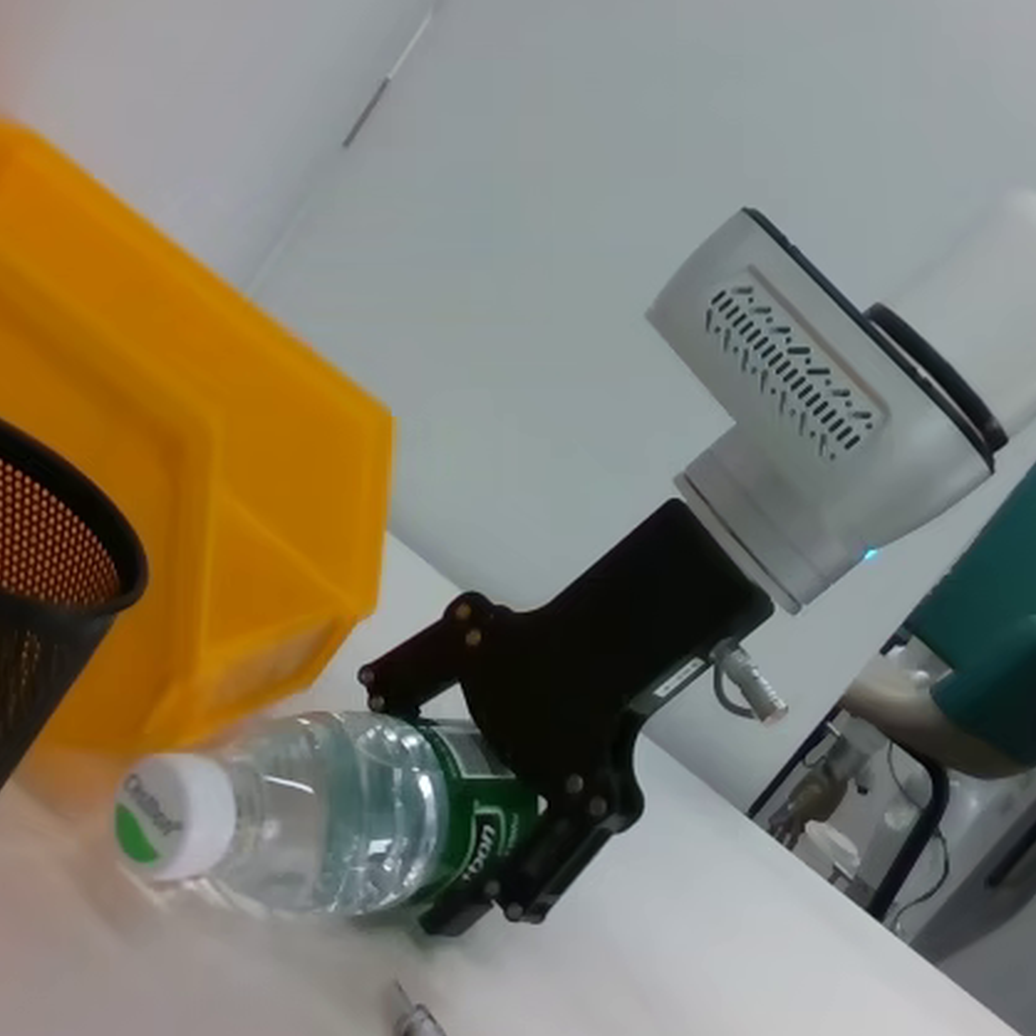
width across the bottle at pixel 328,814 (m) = 0.06
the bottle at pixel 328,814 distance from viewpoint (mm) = 425
